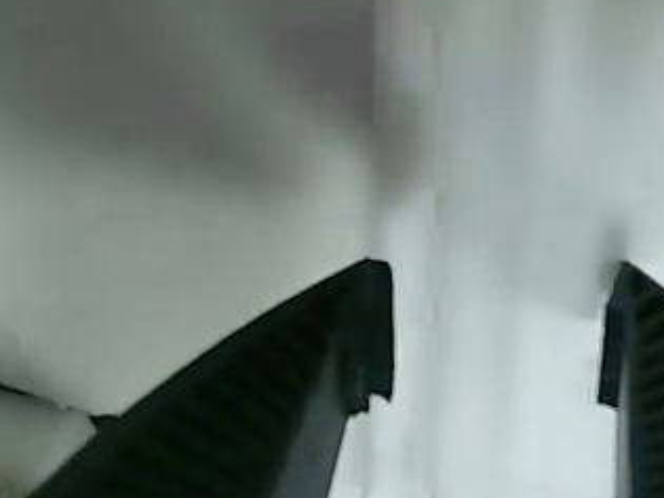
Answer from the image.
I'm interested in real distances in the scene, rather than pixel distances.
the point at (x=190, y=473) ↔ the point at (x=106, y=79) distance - 6 cm
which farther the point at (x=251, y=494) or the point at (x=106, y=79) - the point at (x=106, y=79)
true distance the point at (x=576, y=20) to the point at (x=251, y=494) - 7 cm
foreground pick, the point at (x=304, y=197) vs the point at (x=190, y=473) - the point at (x=190, y=473)
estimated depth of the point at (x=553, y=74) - 13 cm
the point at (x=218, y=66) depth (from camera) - 13 cm
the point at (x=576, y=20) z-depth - 12 cm
